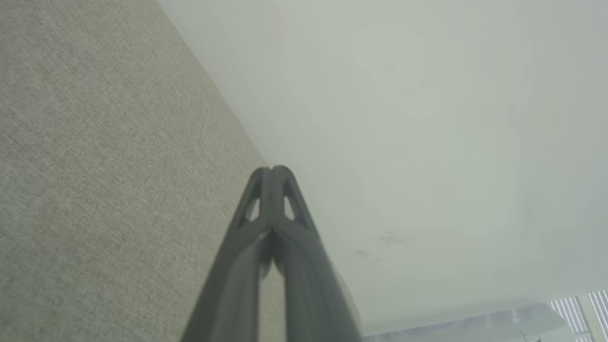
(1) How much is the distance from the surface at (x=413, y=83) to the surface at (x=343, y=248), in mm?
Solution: 503 millimetres.
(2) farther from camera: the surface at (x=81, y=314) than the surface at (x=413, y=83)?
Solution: No.
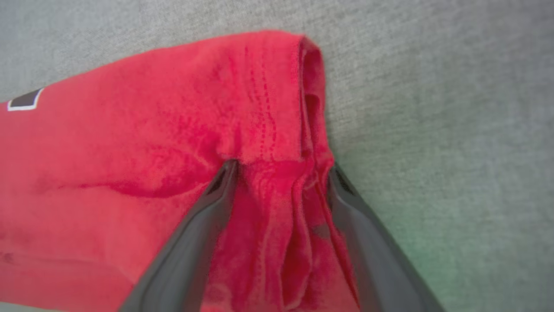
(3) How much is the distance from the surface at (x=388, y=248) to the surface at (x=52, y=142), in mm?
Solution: 224 millimetres.
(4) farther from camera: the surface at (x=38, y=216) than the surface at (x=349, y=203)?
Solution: Yes.
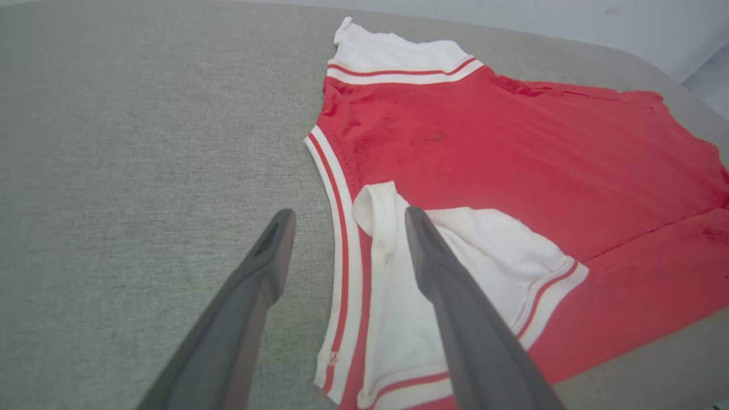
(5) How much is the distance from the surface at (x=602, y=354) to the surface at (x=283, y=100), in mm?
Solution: 282 millimetres.
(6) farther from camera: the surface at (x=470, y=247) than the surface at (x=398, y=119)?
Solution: No.
